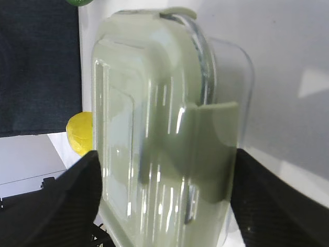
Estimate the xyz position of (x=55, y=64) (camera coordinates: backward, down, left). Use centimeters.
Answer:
(-36.5, -8.4, 15.4)

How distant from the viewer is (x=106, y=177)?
16.4 cm

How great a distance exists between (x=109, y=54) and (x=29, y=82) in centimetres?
27.2

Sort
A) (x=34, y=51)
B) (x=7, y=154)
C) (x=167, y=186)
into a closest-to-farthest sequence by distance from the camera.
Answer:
(x=167, y=186) → (x=34, y=51) → (x=7, y=154)

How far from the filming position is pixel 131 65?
4.24 inches

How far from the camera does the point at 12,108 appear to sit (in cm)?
35.3

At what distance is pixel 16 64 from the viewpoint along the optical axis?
33.0 centimetres

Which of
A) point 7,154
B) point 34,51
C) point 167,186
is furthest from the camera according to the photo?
point 7,154

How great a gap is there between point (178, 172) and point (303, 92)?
64 mm

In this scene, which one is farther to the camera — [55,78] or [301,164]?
[55,78]

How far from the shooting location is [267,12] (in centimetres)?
11.9

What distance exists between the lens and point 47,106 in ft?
1.24

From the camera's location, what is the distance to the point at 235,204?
111 millimetres

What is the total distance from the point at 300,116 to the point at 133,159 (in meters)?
0.08

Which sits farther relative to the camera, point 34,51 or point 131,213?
point 34,51

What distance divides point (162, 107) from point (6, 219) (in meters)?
0.06

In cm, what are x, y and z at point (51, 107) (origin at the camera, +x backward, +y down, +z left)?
(-38.1, -2.4, 16.6)

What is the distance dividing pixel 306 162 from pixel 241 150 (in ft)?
0.09

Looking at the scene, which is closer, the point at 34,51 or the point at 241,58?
the point at 241,58

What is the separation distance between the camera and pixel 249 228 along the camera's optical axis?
0.322 feet

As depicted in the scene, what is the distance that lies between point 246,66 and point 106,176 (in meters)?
0.11

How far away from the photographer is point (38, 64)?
1.148ft

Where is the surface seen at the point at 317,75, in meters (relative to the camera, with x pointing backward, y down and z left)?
(-0.104, -0.019, -0.062)
